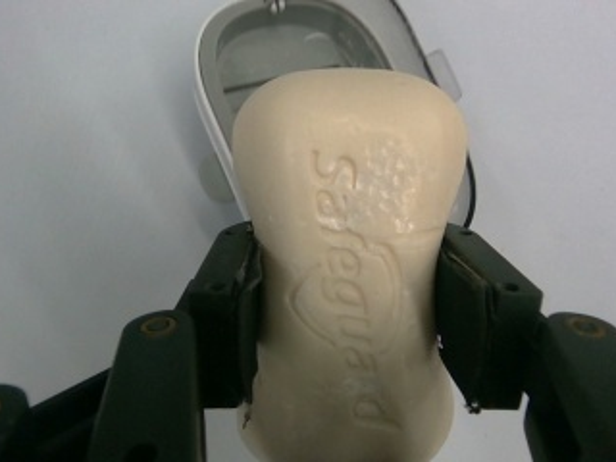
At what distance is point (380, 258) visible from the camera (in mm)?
77

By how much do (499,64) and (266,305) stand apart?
0.696 ft

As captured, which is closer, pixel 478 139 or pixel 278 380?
pixel 278 380

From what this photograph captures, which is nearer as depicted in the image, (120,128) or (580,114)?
(120,128)

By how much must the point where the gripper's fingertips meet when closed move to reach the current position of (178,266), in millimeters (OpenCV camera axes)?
(-69, 10, 82)

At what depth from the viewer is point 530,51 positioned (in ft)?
0.761

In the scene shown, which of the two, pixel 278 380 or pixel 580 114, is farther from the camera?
pixel 580 114

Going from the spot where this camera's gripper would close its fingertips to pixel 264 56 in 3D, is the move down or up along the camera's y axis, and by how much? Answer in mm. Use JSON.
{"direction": "up", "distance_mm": 80}

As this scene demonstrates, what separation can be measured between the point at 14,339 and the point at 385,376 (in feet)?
0.579

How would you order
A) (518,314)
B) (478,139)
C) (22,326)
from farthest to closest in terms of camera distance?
(478,139), (22,326), (518,314)

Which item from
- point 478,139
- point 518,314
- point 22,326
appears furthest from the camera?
point 478,139

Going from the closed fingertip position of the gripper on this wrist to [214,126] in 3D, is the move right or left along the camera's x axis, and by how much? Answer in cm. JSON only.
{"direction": "left", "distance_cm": 4.2}

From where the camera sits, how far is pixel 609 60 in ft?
0.783

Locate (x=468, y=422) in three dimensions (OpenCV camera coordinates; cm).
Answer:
(8.0, 9.5, 20.6)

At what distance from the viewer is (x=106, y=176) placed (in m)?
0.193

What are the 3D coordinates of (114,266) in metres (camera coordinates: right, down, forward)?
(-0.088, 0.016, 0.190)

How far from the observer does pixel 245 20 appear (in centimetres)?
17.0

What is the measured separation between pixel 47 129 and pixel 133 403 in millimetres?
183

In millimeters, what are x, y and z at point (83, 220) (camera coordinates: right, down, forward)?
(-102, -5, 190)

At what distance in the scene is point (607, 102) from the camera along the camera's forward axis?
23.5cm

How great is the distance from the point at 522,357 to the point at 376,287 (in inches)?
1.07

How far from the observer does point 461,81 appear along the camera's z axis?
0.735 ft

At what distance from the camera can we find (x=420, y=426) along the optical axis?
82 mm

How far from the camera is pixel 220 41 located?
16.4 cm

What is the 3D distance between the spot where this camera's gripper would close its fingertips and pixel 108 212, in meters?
0.129

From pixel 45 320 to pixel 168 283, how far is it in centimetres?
5.5

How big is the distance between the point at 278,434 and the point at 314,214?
4.5 centimetres
